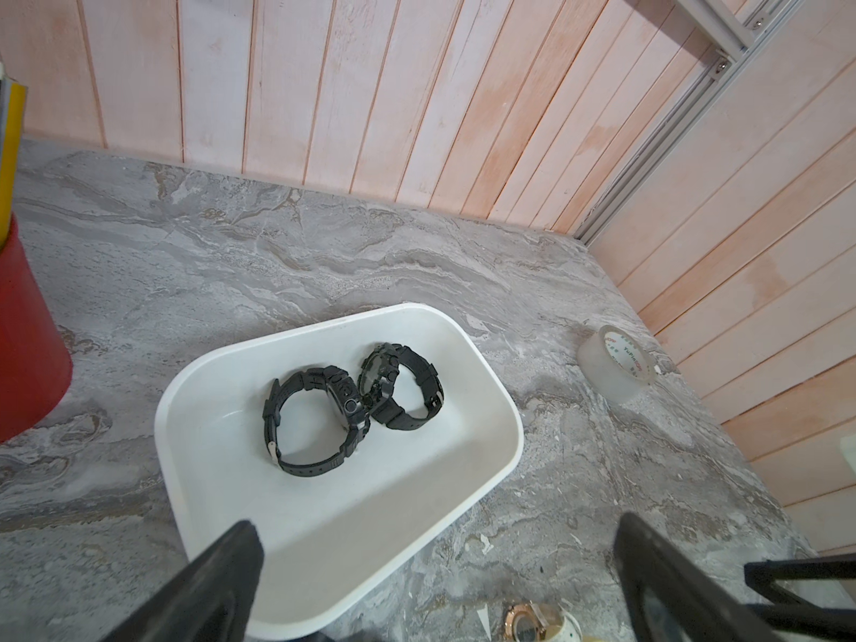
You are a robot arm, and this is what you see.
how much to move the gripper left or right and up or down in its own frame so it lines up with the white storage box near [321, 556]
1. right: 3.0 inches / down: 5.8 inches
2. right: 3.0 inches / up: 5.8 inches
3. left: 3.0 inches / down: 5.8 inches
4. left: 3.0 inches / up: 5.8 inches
3. left: 3.0 inches / down: 5.8 inches
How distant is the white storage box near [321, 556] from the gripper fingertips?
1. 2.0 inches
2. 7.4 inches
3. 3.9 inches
2. 7.4 inches
